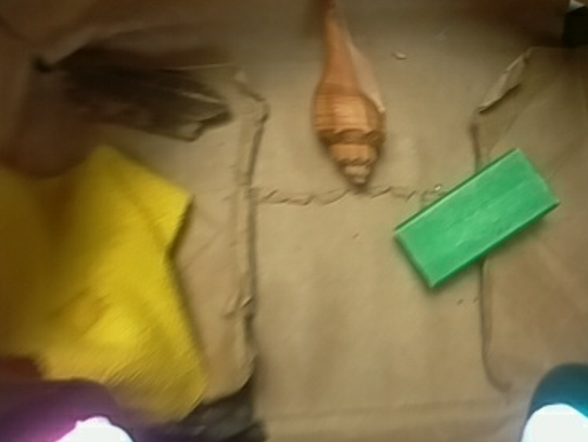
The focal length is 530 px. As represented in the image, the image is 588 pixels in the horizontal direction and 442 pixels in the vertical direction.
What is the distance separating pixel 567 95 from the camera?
0.23 metres

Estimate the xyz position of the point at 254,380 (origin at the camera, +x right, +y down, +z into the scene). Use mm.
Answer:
(-17, 66, 220)

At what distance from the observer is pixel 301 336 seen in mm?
222

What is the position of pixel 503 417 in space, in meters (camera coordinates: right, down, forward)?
(0.087, 0.082, 0.215)

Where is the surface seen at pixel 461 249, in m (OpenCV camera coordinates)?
(0.067, 0.011, 0.209)

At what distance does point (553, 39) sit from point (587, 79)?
0.93 inches

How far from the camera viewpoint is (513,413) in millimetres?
214

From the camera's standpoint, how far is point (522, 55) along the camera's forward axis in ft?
0.69

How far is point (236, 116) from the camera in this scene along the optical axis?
23.4cm

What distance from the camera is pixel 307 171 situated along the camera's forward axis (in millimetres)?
232

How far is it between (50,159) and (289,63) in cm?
11.1

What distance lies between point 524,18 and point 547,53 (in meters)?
0.02

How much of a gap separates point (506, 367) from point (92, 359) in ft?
0.53

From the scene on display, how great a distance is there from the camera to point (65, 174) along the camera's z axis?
22.4cm

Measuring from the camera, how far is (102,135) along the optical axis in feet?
0.76

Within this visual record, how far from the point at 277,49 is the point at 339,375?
14.5 cm

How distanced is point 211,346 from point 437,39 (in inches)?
6.54

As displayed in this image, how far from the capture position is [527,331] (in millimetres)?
218
